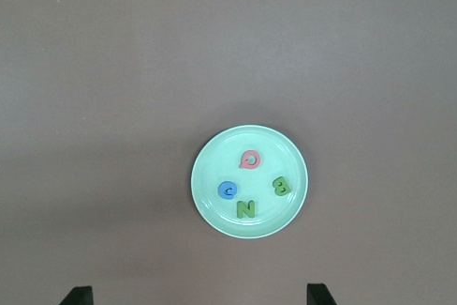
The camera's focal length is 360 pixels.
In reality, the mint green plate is 0.198 m wide.
